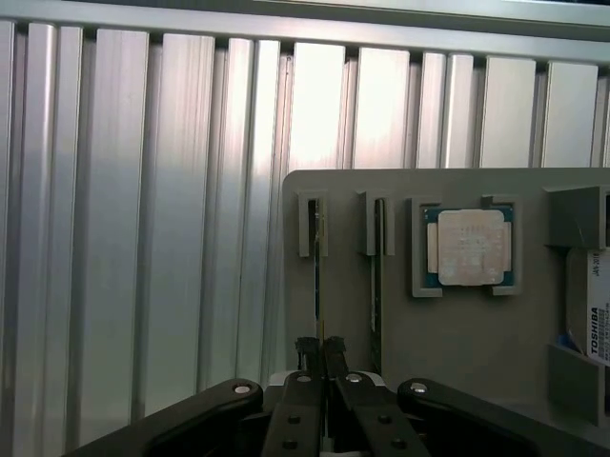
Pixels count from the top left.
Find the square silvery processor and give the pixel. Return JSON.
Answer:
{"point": [470, 247]}
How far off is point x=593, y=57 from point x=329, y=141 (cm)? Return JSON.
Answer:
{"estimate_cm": 17.6}
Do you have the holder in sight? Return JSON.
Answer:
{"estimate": true}
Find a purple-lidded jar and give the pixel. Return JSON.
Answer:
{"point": null}
